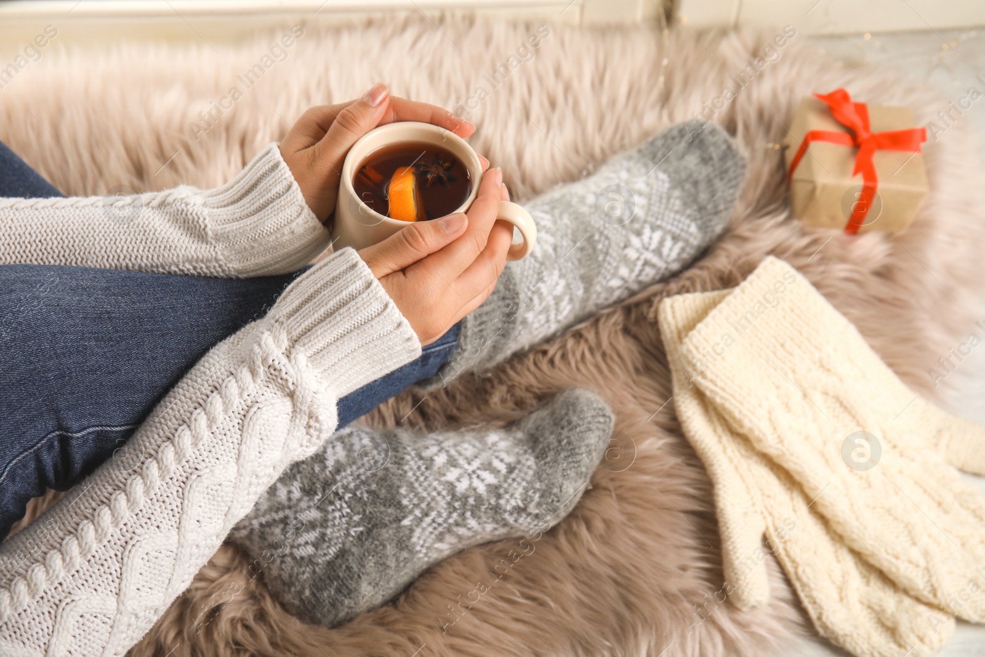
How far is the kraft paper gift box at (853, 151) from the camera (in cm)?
87.9
